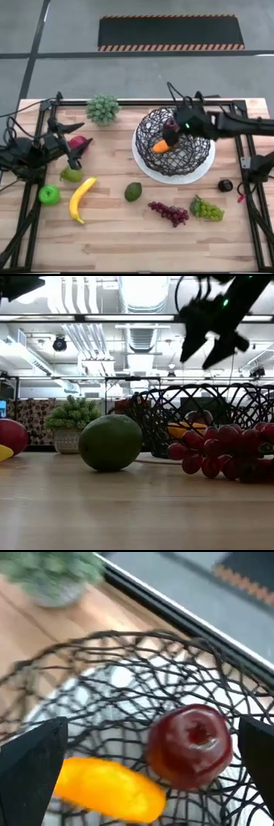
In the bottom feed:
Q: Would the dark red apple seen at <191, 745> go between two walls 50 millimetres apart?
A: No.
